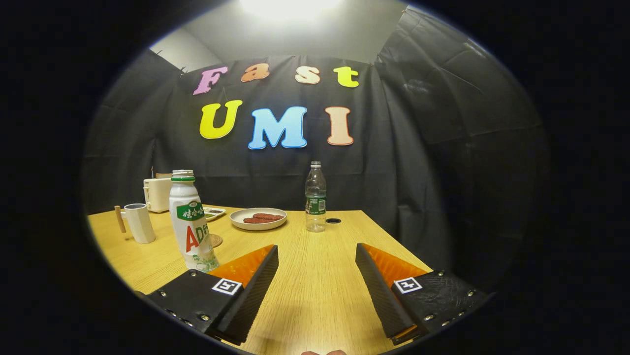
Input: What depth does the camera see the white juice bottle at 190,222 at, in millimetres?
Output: 162 mm.
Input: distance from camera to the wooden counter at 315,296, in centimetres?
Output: 16.9 cm.
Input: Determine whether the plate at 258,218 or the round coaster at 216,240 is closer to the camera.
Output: The round coaster.
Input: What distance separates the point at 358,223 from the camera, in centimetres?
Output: 50.9 cm.
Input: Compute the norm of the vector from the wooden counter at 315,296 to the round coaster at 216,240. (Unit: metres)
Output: 0.296 m.
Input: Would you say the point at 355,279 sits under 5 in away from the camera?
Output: No.
